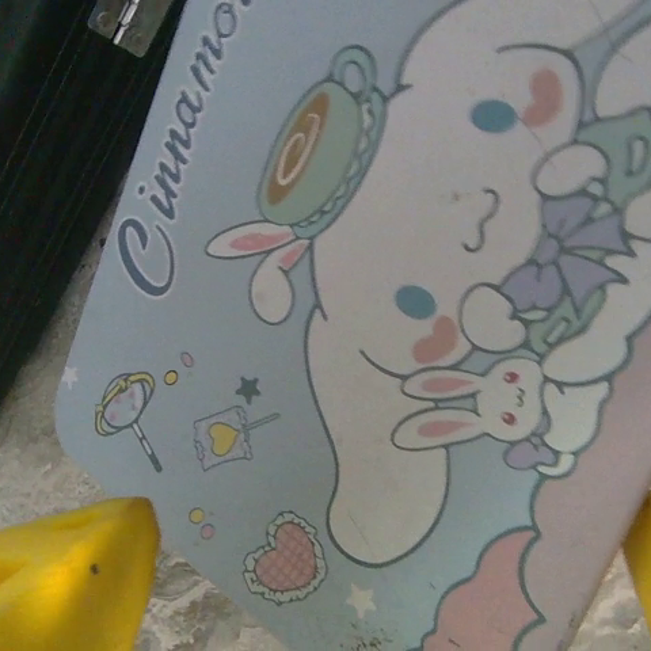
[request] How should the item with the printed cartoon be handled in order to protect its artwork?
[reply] Hold it gently by the edges.
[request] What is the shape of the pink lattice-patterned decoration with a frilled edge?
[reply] It is shaped like a heart.
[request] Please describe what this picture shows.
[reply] A pale blue item printed with a white long-eared cartoon character and small decorative drawings lies on a rough, light-coloured surface, with yellow gripper tips at the edges and a dark object with a metal hinge in the upper left corner.
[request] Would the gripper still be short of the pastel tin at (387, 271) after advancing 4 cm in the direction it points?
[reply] no
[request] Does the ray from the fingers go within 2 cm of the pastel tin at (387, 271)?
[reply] no
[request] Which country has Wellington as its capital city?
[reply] New Zealand
